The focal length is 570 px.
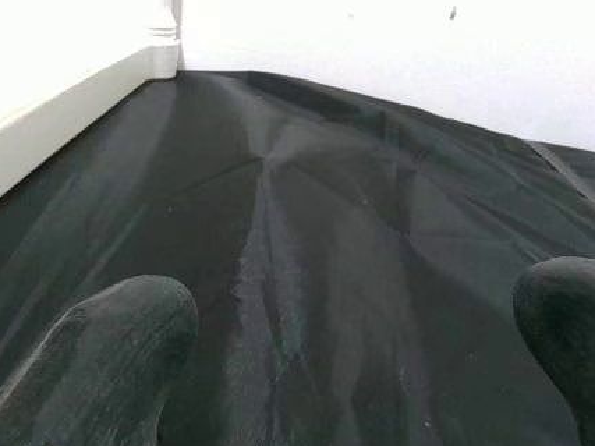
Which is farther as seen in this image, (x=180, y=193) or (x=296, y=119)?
(x=296, y=119)

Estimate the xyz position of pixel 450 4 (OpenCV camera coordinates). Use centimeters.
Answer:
(14.5, -20.6, 53.0)

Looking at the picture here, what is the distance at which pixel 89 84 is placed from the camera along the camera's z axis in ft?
1.294

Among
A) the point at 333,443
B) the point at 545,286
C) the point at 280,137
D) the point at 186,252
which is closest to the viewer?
the point at 545,286

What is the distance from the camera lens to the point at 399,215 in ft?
1.072

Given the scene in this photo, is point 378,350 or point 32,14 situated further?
point 32,14

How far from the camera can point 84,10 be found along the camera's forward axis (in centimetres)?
54.4

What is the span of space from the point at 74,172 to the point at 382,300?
7.66 inches

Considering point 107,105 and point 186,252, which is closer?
point 186,252

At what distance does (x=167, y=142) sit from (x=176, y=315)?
1.054 feet

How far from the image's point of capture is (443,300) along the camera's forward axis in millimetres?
263

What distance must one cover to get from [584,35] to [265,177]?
0.379m

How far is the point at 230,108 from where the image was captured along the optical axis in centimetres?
47.7

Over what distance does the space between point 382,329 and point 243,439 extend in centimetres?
8.6

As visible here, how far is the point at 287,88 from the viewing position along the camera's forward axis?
0.544 m

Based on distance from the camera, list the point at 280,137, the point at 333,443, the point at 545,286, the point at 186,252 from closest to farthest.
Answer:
the point at 545,286
the point at 333,443
the point at 186,252
the point at 280,137

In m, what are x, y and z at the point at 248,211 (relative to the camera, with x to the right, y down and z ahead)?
(-0.026, -0.006, 0.303)

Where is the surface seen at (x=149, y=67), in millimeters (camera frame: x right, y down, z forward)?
(-138, -145, 531)

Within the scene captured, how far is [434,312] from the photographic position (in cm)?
25.4

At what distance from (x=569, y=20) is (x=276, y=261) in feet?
1.405

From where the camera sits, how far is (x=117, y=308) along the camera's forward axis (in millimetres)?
80

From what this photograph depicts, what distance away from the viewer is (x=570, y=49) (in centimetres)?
53.5

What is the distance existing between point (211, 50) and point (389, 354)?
1.378 ft
